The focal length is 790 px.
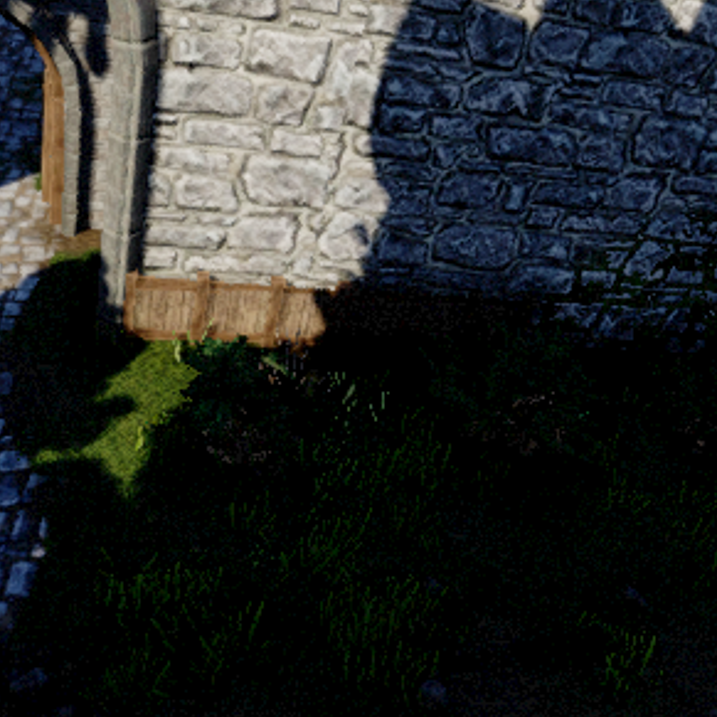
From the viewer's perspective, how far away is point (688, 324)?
531 inches

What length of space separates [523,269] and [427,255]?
1.63m

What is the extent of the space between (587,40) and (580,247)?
3.39 metres

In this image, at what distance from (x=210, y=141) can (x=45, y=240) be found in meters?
4.28

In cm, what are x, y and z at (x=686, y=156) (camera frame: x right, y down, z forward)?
(488, -304, 1102)

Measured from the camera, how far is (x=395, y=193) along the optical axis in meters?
10.6

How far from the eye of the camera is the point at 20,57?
16197 millimetres

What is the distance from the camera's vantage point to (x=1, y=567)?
8552 millimetres

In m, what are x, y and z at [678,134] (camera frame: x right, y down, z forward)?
(4.66, -3.29, 10.73)

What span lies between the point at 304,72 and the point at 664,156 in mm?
5487

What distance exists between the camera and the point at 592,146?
34.8 feet

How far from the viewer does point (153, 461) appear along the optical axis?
9.85 meters

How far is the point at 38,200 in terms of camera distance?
13.3 meters

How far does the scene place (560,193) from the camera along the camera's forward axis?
36.4ft

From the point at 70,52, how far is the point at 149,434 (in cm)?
552

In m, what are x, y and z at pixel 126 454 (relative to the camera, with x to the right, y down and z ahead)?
(-2.68, 1.01, 9.85)

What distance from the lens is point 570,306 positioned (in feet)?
41.6
